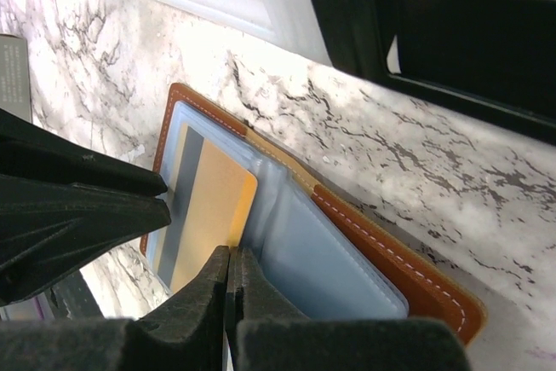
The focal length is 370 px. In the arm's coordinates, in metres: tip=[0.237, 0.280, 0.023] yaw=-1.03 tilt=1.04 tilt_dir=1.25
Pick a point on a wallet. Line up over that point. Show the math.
Wallet: pixel (349, 275)
Spot straight below the gripper: (255, 247)
Error right in the picture ≈ 0.050 m
Error up in the picture ≈ 0.002 m
Picture right, in the arm's axes = (cos(yaw), sin(yaw)) = (cos(-1.03), sin(-1.03)) = (0.515, -0.857)
Picture up, in the arm's axes = (-sin(yaw), cos(yaw)) = (0.857, 0.515)
Move = error right × picture right + error up × picture up = 0.050 × (0.515, -0.857) + 0.002 × (0.857, 0.515) = (0.027, -0.042) m
New position = tip + move = (0.237, 0.280) + (0.027, -0.042) = (0.264, 0.238) m
Length of the move = √(0.027² + (-0.042)²) = 0.050 m
Lined up before the move (within 0.02 m)? 0.050 ≥ 0.02, so no
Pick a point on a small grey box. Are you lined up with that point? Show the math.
Small grey box: pixel (0, 47)
Spot straight below the gripper: (255, 247)
Error right in the picture ≈ -0.321 m
Error up in the picture ≈ 0.138 m
Picture right, in the arm's axes = (cos(yaw), sin(yaw)) = (cos(-1.03), sin(-1.03)) = (0.515, -0.857)
Picture up, in the arm's axes = (-sin(yaw), cos(yaw)) = (0.857, 0.515)
Move = error right × picture right + error up × picture up = -0.321 × (0.515, -0.857) + 0.138 × (0.857, 0.515) = (-0.047, 0.346) m
New position = tip + move = (0.237, 0.280) + (-0.047, 0.346) = (0.190, 0.626) m
Length of the move = √((-0.047)² + 0.346²) = 0.349 m
Lined up (within 0.02 m)? 0.349 ≥ 0.02, so no
